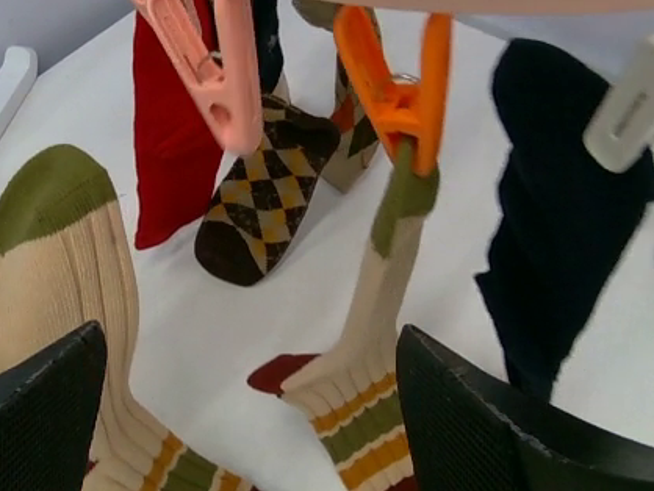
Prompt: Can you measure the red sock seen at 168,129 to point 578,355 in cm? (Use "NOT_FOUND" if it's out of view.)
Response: 31.4cm

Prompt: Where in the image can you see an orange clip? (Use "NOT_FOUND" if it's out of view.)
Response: 391,99

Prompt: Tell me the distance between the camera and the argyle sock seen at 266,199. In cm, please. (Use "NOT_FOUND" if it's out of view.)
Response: 47.5cm

